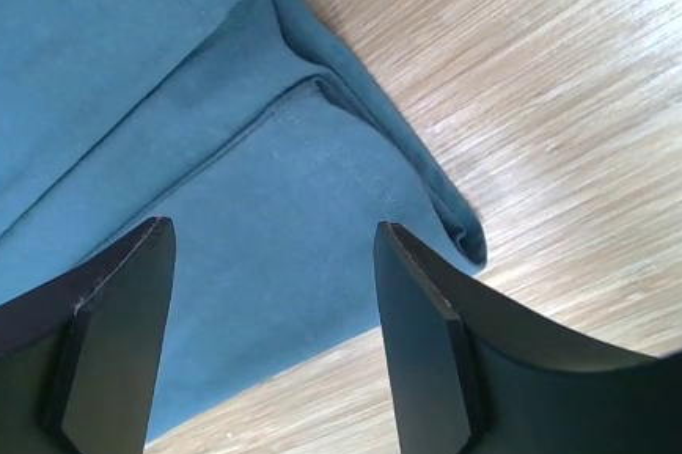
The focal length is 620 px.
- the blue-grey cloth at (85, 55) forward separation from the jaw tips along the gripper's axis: 10.9 centimetres.
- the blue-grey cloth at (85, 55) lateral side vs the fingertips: Left.
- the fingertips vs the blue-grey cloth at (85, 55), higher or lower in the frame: Lower.
